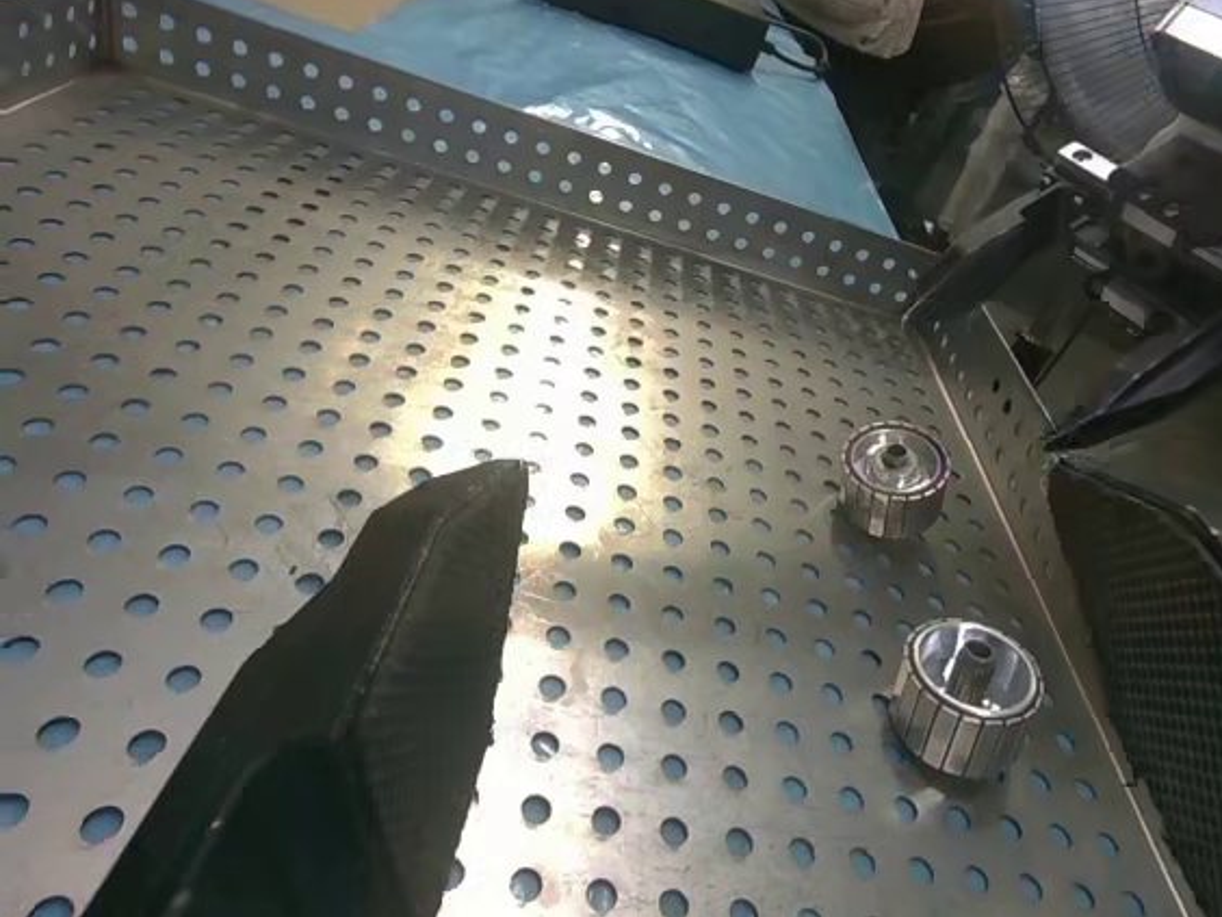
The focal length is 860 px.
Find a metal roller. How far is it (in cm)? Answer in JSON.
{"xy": [969, 688], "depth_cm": 21.5}
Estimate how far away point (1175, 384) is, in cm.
27.3
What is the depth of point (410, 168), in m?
0.388
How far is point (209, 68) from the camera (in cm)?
37.2
